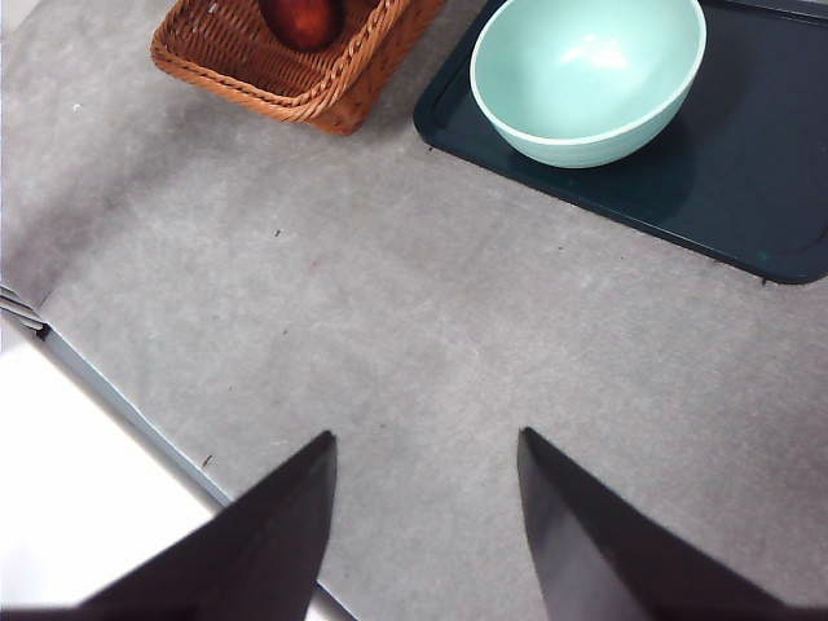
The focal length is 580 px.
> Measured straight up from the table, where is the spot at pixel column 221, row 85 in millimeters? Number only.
61
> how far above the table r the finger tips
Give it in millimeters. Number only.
187
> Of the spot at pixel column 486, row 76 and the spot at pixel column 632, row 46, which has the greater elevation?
spot at pixel column 486, row 76
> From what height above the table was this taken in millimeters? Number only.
306
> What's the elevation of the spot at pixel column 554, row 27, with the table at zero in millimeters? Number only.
29
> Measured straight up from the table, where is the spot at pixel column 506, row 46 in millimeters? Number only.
43
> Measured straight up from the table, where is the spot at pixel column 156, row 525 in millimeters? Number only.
0
